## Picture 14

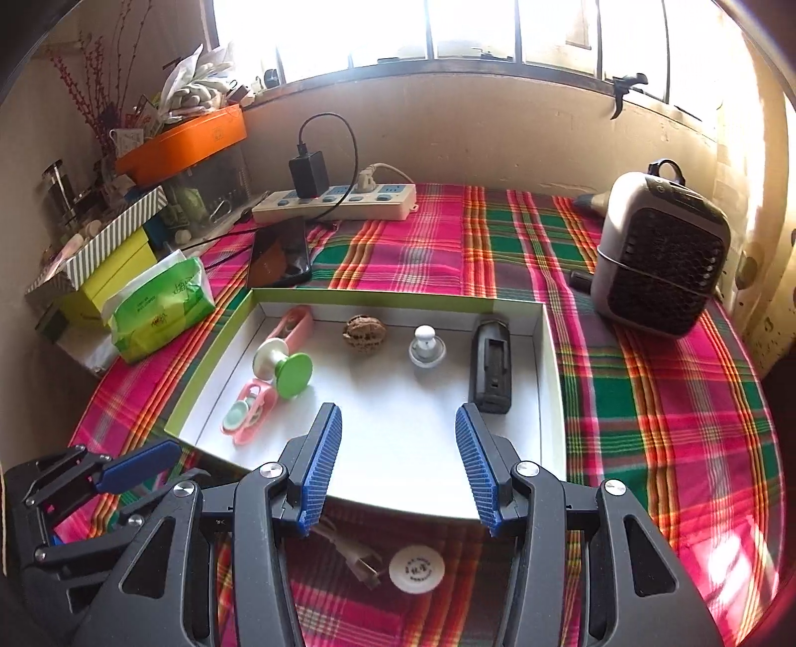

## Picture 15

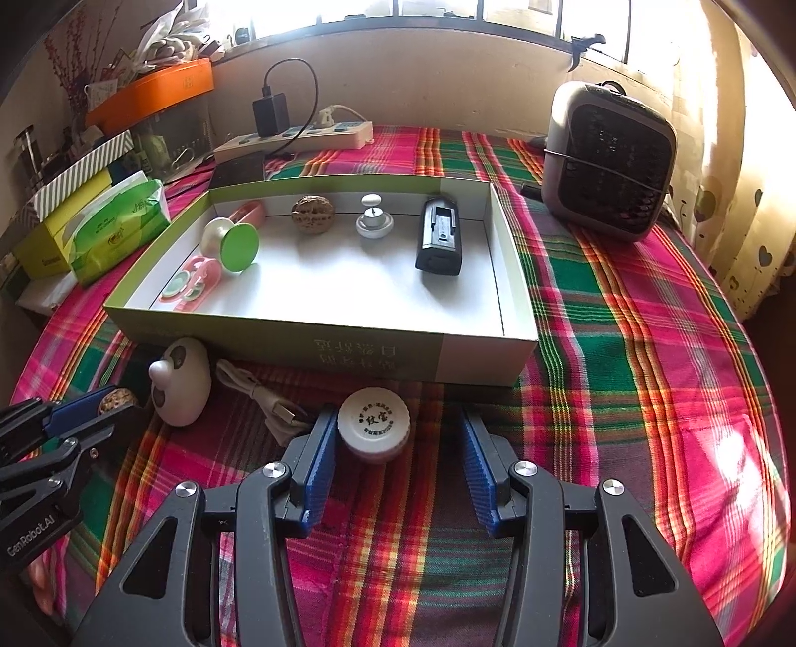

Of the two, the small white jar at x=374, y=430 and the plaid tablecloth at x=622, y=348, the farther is the plaid tablecloth.
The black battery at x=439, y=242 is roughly 24 millimeters across.
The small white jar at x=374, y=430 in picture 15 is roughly 26 millimeters across.
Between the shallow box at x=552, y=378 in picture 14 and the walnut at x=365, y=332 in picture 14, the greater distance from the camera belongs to the walnut.
